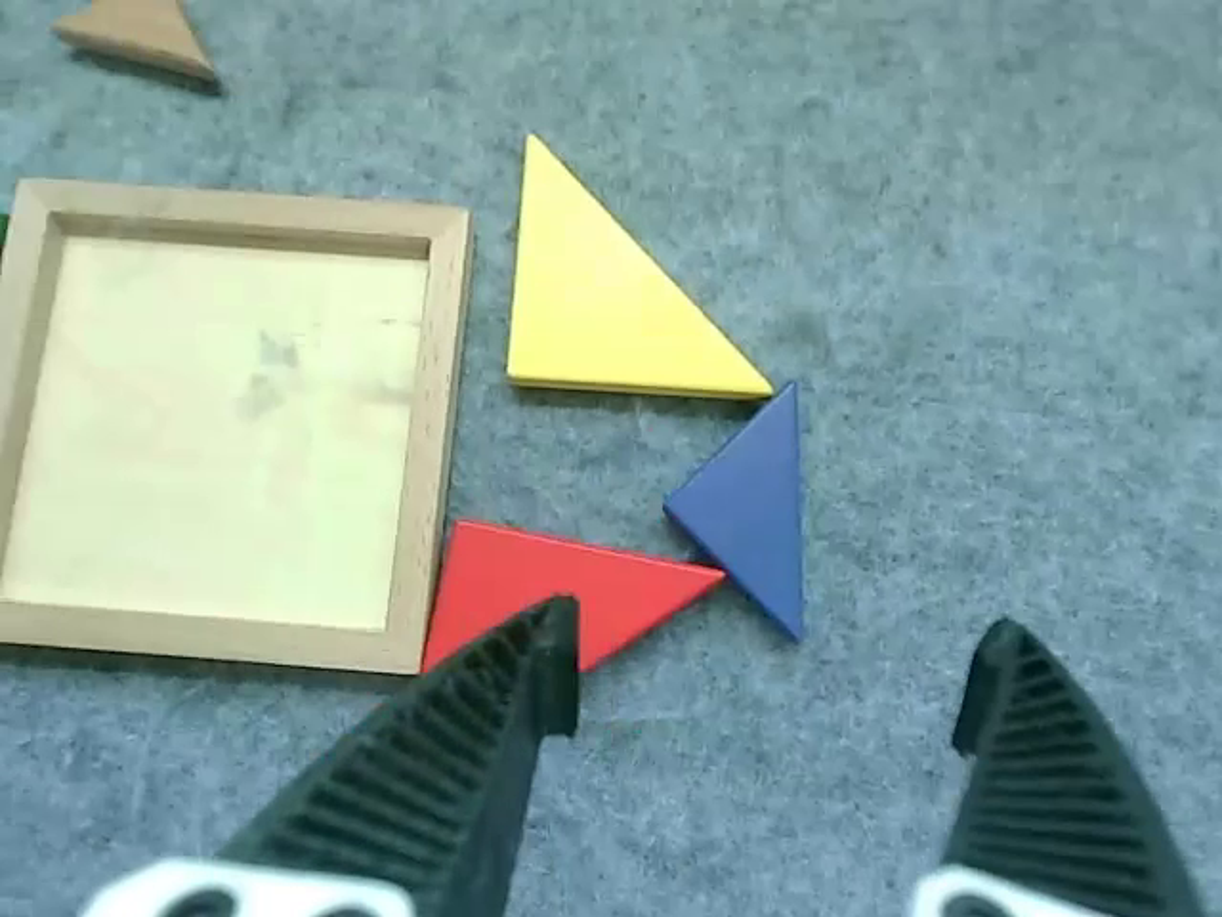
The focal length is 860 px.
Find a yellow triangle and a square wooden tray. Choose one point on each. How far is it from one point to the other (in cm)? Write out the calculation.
Yellow triangle: at (604, 323), depth ~ 22.6 cm
Square wooden tray: at (231, 362), depth ~ 23.0 cm
Gap across the image ~ 10.0 cm
Depth gap = 23.0 - 22.6 = 0.4 cm
Straight-line distance = sqrt(gap across the image**2 + depth gap**2) = sqrt(10.0**2 + 0.4**2) = 10.0 cm
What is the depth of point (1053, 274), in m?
0.237
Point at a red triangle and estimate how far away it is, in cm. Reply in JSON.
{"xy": [503, 568], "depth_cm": 21.3}
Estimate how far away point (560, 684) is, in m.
0.111
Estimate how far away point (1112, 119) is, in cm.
24.5
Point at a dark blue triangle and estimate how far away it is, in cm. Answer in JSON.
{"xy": [739, 505], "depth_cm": 21.8}
